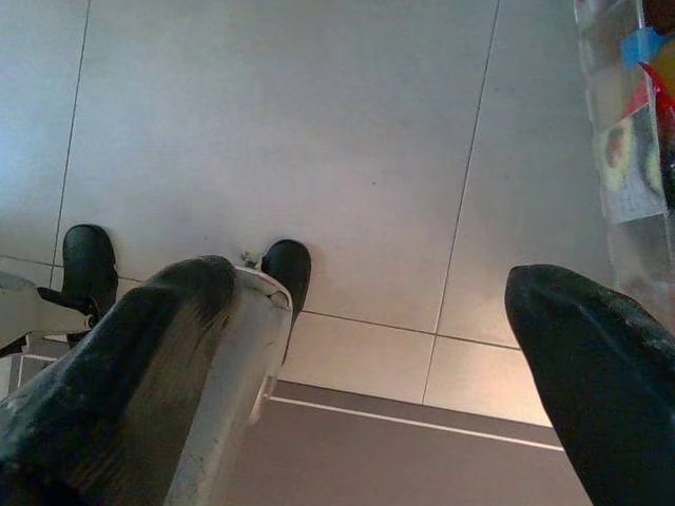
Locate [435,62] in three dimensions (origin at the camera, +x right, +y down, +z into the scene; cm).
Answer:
(13.9, -26.3, 61.0)

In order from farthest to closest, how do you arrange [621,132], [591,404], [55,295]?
[55,295]
[621,132]
[591,404]

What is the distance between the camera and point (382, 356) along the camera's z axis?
648 mm

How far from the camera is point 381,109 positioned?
0.615 meters

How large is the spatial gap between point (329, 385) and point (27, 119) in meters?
0.595

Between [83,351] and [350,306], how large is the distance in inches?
23.11

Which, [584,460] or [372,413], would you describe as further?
[372,413]

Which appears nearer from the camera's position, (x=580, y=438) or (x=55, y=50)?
(x=580, y=438)

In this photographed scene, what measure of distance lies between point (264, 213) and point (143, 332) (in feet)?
1.901

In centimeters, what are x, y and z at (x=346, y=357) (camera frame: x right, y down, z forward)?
(1.4, 16.7, 64.7)

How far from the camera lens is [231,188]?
0.632m

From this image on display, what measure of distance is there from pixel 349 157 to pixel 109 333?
579 millimetres

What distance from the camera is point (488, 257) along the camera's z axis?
0.632 meters

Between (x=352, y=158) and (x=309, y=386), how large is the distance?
13.63 inches

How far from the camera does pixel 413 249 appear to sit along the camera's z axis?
24.91 inches

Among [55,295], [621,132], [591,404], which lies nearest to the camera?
[591,404]

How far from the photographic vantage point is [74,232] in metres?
0.633

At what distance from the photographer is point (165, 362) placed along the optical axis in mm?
68

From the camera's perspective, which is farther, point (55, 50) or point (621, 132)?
point (55, 50)

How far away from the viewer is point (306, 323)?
0.641 metres

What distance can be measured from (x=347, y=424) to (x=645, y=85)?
56.0cm

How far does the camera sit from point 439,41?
607mm

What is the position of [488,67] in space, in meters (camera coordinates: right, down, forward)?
(0.216, -0.255, 0.608)
